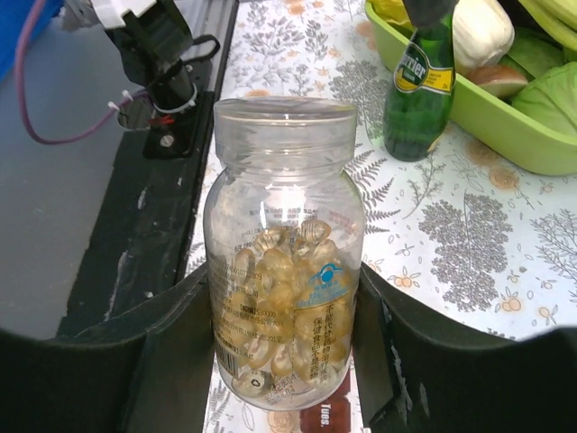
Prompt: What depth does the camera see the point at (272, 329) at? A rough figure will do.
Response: 10 cm.

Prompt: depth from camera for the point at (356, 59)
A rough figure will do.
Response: About 52 cm from the camera.

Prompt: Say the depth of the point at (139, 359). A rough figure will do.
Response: It's 6 cm away.

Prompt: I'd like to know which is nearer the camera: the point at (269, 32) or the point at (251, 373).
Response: That's the point at (251, 373).

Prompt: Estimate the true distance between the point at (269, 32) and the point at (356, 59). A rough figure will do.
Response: My estimate is 17 cm.

